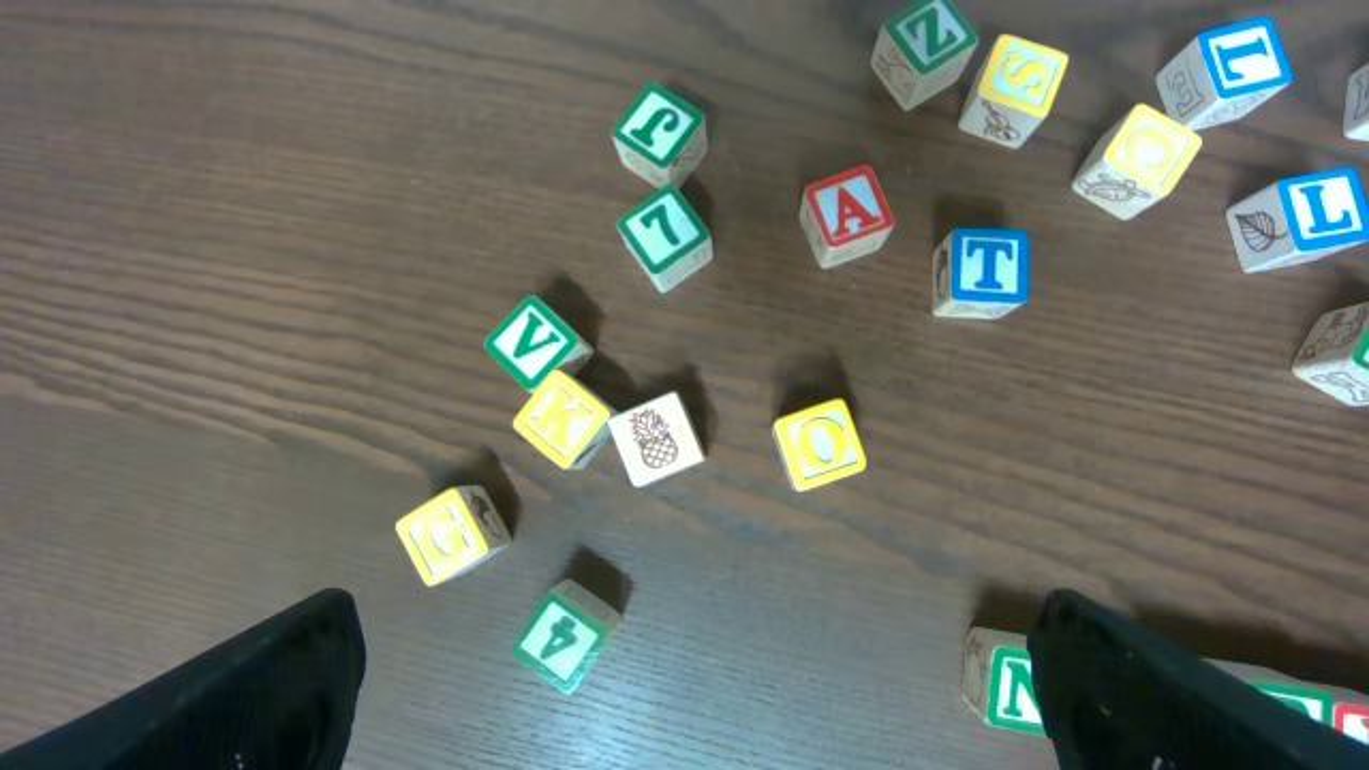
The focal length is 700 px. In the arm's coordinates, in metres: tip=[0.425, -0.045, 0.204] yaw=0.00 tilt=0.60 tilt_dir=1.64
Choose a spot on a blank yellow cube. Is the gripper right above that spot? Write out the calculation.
Blank yellow cube: at (454, 533)
Where the gripper would land: (711, 533)
Offset right in the image ≈ -0.103 m
Offset up in the image ≈ 0.001 m
Image right, in the arm's axes = (cos(yaw), sin(yaw)) = (cos(0.00), sin(0.00)) = (1.000, 0.000)
Image up, in the arm's axes = (-sin(yaw), cos(yaw)) = (0.000, 1.000)
Move = offset right · image right + offset up · image up = -0.103 · (1.000, 0.000) + 0.001 · (0.000, 1.000) = (-0.103, 0.001) m
Target = tip + move = (0.425, -0.045) + (-0.103, 0.001) = (0.322, -0.044) m
Distance to move = √((-0.103)² + 0.001²) = 0.103 m
Lined up (within 0.02 m)? 0.103 ≥ 0.02, so no
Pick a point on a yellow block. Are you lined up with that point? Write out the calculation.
Yellow block: at (1023, 65)
Where the gripper would land: (711, 533)
Offset right in the image ≈ 0.130 m
Offset up in the image ≈ 0.194 m
Image right, in the arm's axes = (cos(yaw), sin(yaw)) = (cos(0.00), sin(0.00)) = (1.000, 0.000)
Image up, in the arm's axes = (-sin(yaw), cos(yaw)) = (0.000, 1.000)
Move = offset right · image right + offset up · image up = 0.130 · (1.000, 0.000) + 0.194 · (0.000, 1.000) = (0.130, 0.194) m
Target = tip + move = (0.425, -0.045) + (0.130, 0.194) = (0.555, 0.149) m
Distance to move = √(0.130² + 0.194²) = 0.234 m
Lined up (within 0.02 m)? 0.234 ≥ 0.02, so no
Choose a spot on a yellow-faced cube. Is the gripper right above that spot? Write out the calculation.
Yellow-faced cube: at (816, 435)
Where the gripper would land: (711, 533)
Offset right in the image ≈ 0.042 m
Offset up in the image ≈ 0.041 m
Image right, in the arm's axes = (cos(yaw), sin(yaw)) = (cos(0.00), sin(0.00)) = (1.000, 0.000)
Image up, in the arm's axes = (-sin(yaw), cos(yaw)) = (0.000, 1.000)
Move = offset right · image right + offset up · image up = 0.042 · (1.000, 0.000) + 0.041 · (0.000, 1.000) = (0.042, 0.041) m
Target = tip + move = (0.425, -0.045) + (0.042, 0.041) = (0.467, -0.004) m
Distance to move = √(0.042² + 0.041²) = 0.059 m
Lined up (within 0.02 m)? 0.059 ≥ 0.02, so no
